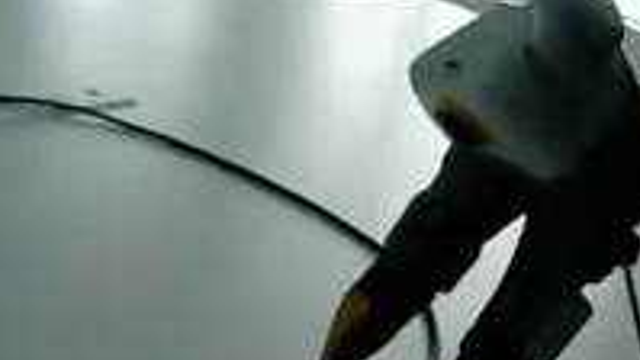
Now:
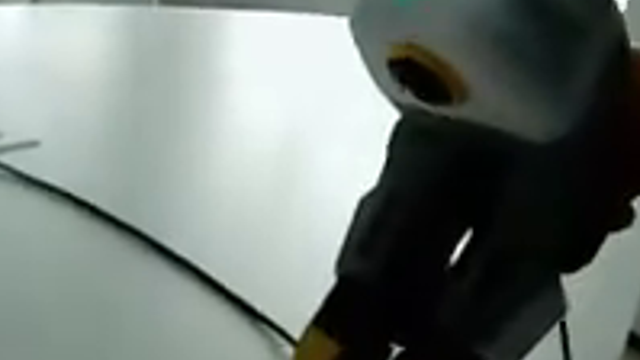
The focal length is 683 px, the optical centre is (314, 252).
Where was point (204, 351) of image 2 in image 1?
[294, 298]
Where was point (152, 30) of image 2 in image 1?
[248, 3]
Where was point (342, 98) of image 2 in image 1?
hidden
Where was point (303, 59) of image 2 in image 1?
[398, 32]
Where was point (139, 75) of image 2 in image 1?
[237, 43]
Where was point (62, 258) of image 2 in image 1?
[159, 208]
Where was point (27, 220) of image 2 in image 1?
[125, 172]
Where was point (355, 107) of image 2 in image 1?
hidden
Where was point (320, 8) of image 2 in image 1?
out of view
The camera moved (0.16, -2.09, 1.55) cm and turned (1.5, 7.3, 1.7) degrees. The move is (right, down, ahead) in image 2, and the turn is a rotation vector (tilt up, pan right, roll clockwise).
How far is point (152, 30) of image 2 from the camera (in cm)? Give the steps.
Same point in image 1: (248, 3)
Lens distortion: too large to triangulate
Estimated depth ≈ 126.8 cm
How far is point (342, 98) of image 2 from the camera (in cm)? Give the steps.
Same point in image 1: hidden, so can't triangulate
Estimated depth ≈ 117.9 cm
